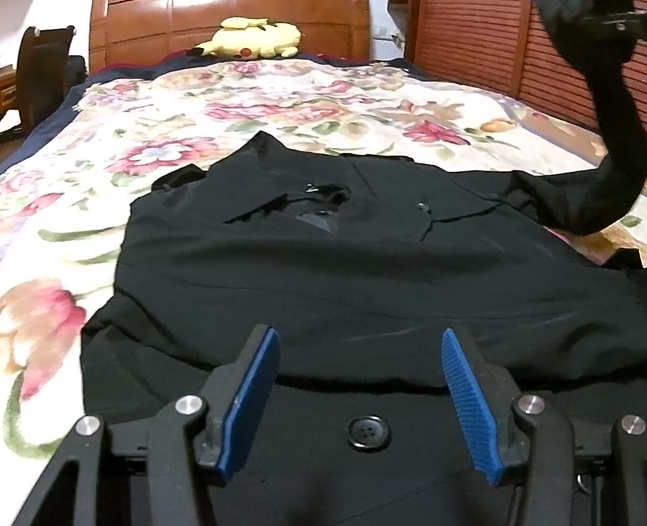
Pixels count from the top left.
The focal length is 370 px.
From the spot at (x=536, y=194), how far is the spot at (x=178, y=121)?
A: 41.7 cm
B: 76.0 cm
B
If I'm looking through this camera, how far away is the spot at (x=509, y=160)?
A: 57.1 cm
B: 84.5 cm
A
What's the distance to the spot at (x=463, y=249) from the camera position?
A: 95.2 cm
B: 27.6 cm
C: 51.3 cm
B
Estimate how far the spot at (x=299, y=228) lies from the spot at (x=308, y=56) in the physical scene.
A: 72.5 cm
B: 144.4 cm
B
is the spot at (x=299, y=228) more distant from the lens than the spot at (x=407, y=279)
A: Yes
B: No
A
